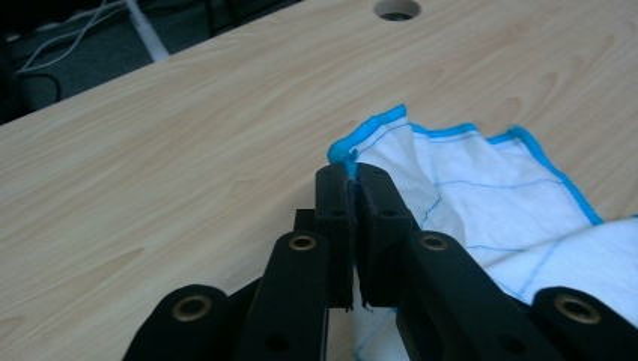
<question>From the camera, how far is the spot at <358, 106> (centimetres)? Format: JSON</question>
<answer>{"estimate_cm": 27.0}</answer>
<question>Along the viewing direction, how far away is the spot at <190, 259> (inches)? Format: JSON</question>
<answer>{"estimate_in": 8.0}</answer>
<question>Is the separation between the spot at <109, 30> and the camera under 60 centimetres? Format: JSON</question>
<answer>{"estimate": false}</answer>
